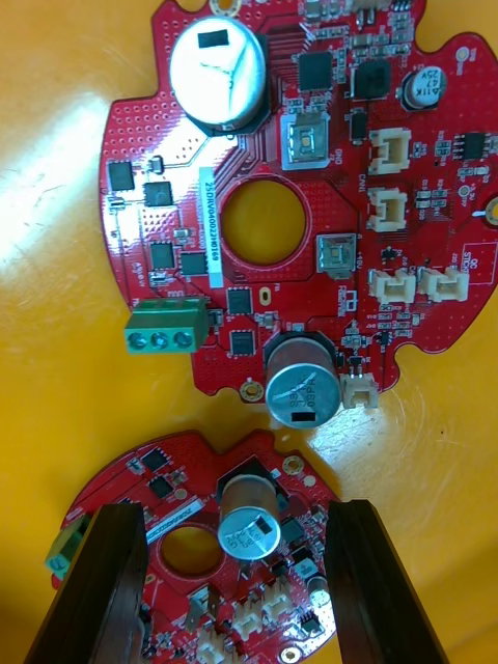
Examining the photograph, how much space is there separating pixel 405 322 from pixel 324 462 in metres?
0.053

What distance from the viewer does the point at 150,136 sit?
0.282 feet

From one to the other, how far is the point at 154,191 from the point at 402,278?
5.6cm

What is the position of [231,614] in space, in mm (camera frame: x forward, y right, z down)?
(127, -2, 92)

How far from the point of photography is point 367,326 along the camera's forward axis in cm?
9.6

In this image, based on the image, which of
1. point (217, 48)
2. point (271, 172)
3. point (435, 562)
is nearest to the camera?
point (217, 48)

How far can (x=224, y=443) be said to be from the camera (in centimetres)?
11.8

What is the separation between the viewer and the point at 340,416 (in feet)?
0.386

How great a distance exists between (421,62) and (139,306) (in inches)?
3.00

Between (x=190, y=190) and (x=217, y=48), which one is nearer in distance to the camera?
(x=217, y=48)

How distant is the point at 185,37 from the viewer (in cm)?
6.5

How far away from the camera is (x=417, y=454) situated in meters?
0.125

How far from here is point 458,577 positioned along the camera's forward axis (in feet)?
0.482

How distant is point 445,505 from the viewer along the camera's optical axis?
0.134 meters

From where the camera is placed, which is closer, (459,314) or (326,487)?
(459,314)

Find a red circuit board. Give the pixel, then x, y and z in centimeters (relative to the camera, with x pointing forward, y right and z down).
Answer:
(167,481), at (11.8, -2.1, 4.6)

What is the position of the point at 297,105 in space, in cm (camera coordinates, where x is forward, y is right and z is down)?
(8.1, 1.2, -4.3)

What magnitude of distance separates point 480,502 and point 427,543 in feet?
0.075
